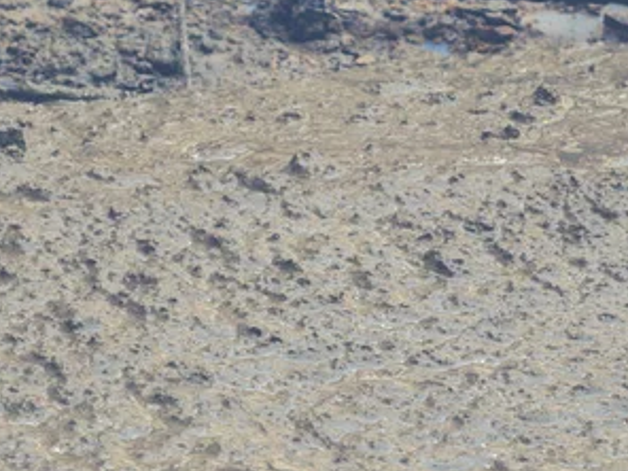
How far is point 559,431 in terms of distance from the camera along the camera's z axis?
324 centimetres

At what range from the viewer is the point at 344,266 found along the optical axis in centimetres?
361

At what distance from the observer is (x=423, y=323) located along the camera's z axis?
11.4 feet

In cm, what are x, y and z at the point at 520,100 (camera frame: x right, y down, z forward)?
(57, -37, 426)

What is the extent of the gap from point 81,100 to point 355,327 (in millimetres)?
1199

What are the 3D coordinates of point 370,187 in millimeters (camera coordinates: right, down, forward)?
(140, -119, 3834)

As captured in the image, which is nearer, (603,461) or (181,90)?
(603,461)

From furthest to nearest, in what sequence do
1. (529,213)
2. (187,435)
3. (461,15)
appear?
(461,15), (529,213), (187,435)

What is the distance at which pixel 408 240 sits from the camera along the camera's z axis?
3.69 meters

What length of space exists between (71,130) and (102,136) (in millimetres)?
89

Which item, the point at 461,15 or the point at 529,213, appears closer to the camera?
the point at 529,213

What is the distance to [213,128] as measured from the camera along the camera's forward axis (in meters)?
4.10

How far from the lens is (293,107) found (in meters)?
4.23

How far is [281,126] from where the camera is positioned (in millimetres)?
4121

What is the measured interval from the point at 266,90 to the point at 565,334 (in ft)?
4.20

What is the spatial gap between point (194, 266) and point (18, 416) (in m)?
0.60

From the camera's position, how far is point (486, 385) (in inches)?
131

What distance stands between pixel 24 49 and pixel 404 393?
174cm

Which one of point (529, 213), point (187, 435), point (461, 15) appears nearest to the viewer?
point (187, 435)

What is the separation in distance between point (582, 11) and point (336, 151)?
1346 millimetres

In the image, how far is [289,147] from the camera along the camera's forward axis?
4006mm

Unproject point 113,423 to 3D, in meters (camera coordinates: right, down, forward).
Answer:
(-0.41, 0.39, 3.16)

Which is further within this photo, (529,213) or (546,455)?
(529,213)
